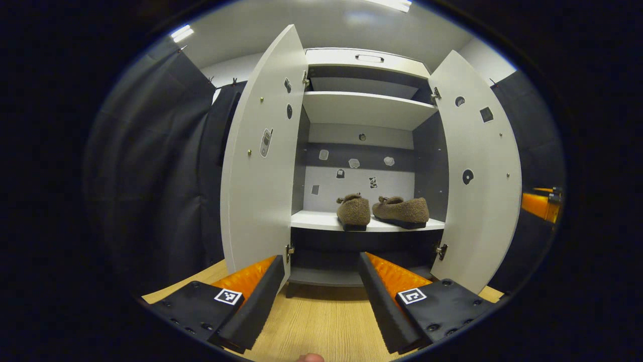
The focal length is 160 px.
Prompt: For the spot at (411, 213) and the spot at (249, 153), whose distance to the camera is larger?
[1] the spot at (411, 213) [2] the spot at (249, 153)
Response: [1]

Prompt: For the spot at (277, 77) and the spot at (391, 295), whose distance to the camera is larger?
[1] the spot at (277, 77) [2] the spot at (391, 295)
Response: [1]

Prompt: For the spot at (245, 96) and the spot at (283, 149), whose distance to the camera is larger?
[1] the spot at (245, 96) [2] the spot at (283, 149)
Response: [2]

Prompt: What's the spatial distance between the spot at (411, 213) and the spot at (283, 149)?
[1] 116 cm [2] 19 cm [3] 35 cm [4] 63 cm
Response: [3]

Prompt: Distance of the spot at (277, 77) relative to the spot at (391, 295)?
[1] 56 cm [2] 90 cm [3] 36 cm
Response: [3]

